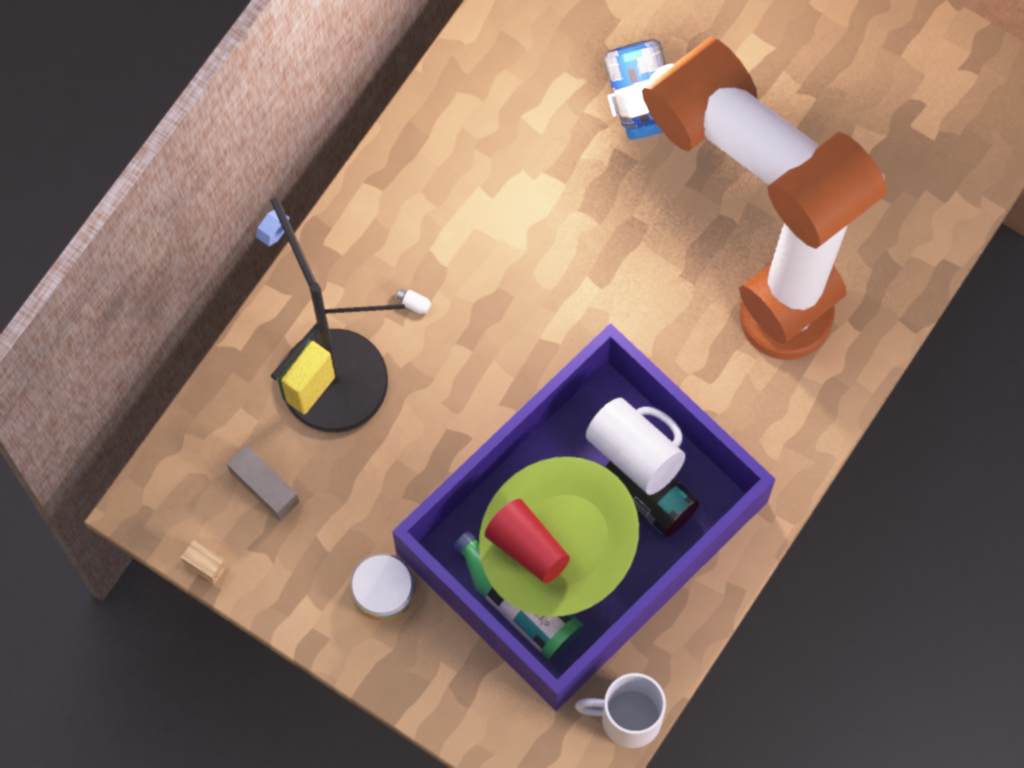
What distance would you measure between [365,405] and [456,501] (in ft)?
0.612

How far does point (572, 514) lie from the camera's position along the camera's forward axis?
12.337ft

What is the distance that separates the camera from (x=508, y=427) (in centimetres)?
375.7

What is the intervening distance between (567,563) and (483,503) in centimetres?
18.1

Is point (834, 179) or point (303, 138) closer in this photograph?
point (834, 179)

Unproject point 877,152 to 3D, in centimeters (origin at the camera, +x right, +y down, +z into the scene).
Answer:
(50.5, -32.0, 399.5)

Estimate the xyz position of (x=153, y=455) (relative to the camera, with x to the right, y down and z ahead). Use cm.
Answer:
(-48.0, 9.6, 387.1)

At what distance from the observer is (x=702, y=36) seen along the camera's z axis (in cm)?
404.5

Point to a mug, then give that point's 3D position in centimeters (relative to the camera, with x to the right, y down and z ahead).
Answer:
(637, 444), at (16.2, 7.8, 372.5)

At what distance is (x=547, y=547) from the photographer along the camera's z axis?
3.695m

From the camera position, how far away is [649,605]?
3.702 metres

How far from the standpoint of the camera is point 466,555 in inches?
149.05

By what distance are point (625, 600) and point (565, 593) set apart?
121mm

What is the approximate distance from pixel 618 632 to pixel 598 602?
136mm

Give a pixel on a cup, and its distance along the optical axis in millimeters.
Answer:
[527, 541], 3698 millimeters

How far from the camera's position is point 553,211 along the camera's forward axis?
13.026 ft

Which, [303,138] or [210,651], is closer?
[303,138]

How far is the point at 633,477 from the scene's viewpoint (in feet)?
12.258

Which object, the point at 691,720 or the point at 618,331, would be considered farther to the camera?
the point at 691,720
